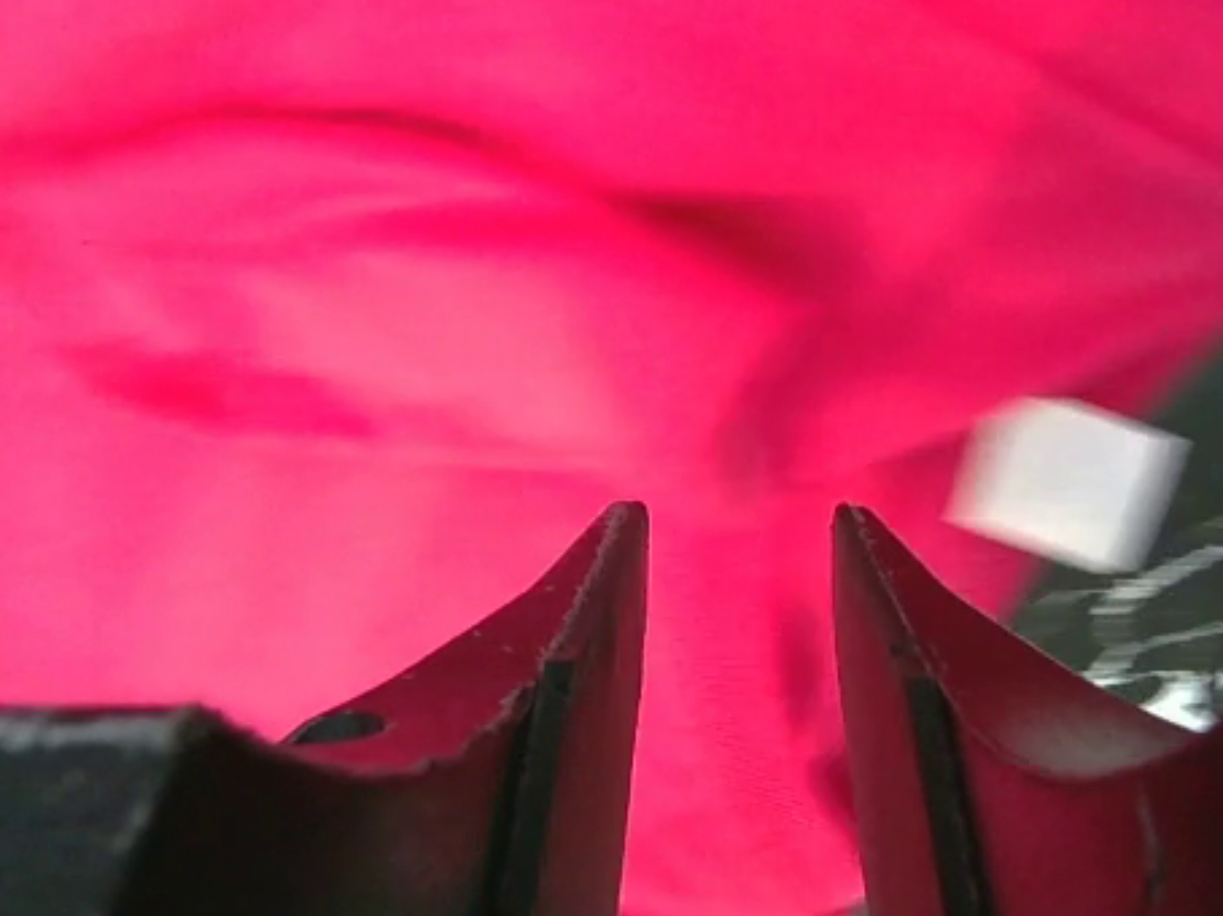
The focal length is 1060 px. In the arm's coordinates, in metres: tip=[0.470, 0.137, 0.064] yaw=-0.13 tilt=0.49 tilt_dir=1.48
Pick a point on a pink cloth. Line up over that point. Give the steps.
Pink cloth: pixel (429, 146)
Where the gripper would land: (744, 402)
Offset right in the image ≈ -0.051 m
Offset up in the image ≈ 0.046 m
Image right, in the arm's axes = (cos(yaw), sin(yaw)) = (cos(-0.13), sin(-0.13)) = (0.992, -0.130)
Image up, in the arm's axes = (-sin(yaw), cos(yaw)) = (0.130, 0.992)
Move = offset right × image right + offset up × image up = -0.051 × (0.992, -0.130) + 0.046 × (0.130, 0.992) = (-0.045, 0.052) m
Goal = tip + move = (0.470, 0.137) + (-0.045, 0.052) = (0.425, 0.189) m
Length of the move = √((-0.045)² + 0.052²) = 0.069 m
Lined up to begin with (within 0.02 m)? 0.069 ≥ 0.02, so no
